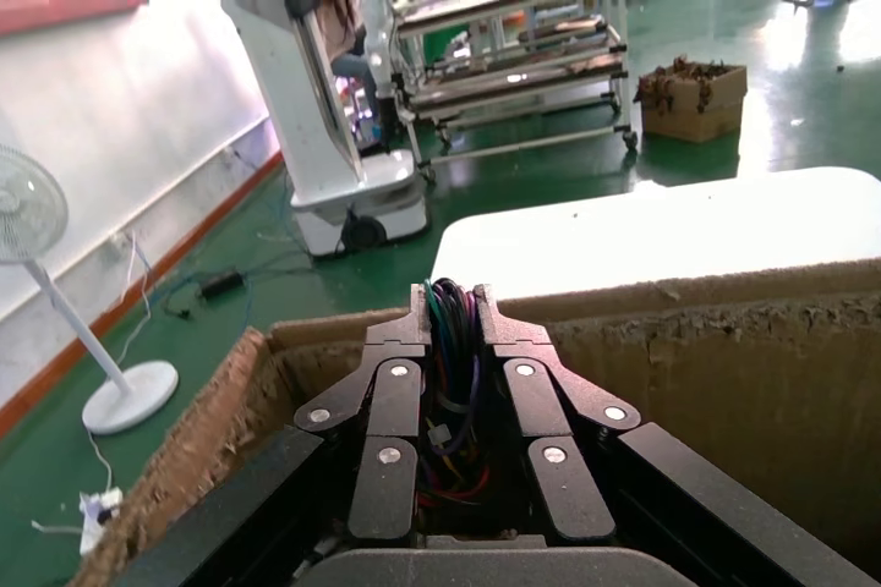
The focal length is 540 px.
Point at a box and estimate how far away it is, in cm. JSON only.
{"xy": [690, 107], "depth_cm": 254.2}
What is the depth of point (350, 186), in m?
2.405
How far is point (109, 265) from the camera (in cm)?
268.6
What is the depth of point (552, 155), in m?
2.914
